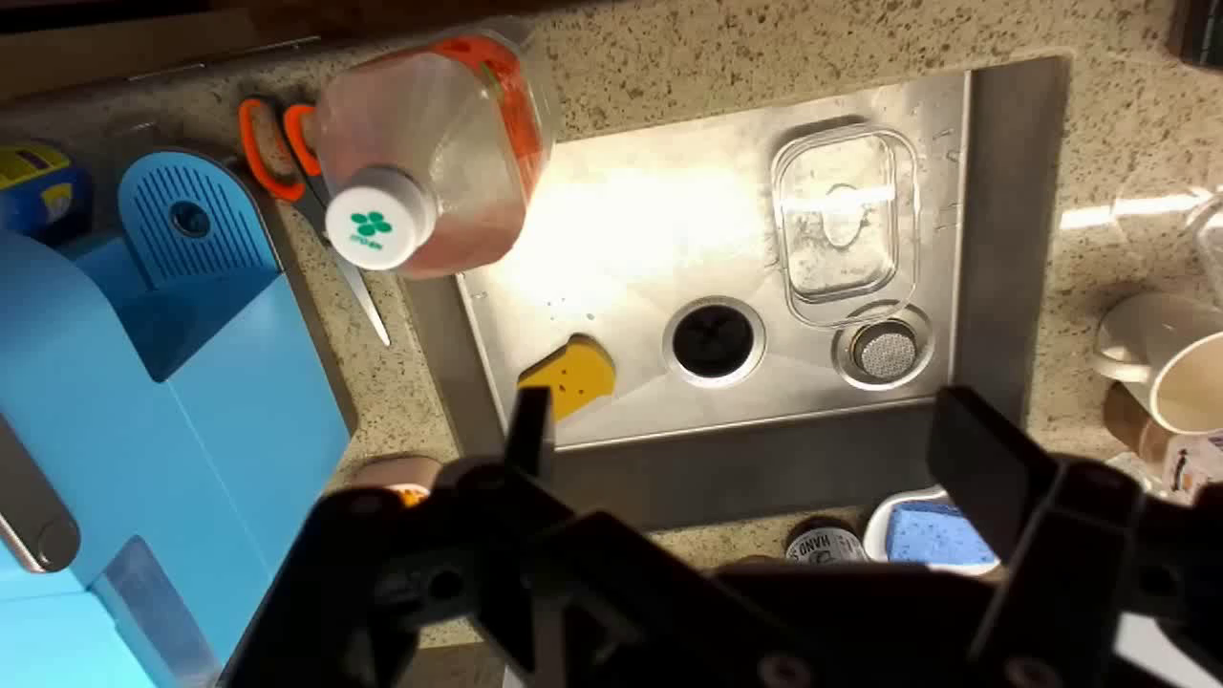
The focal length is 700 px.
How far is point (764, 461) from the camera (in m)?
0.76
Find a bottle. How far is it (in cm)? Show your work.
Position in the image: (439, 153)
Opposite edges: (388, 53), (468, 268)
Apparent size = sqrt((468 - 388)^2 + (268 - 53)^2) = 229 px
True size ≈ 8.7 cm
Depth = focal length * true size / apparent size = 700 * 8.7 / 229 = 26.6 cm
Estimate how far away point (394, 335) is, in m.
0.58
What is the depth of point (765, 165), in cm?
67.9
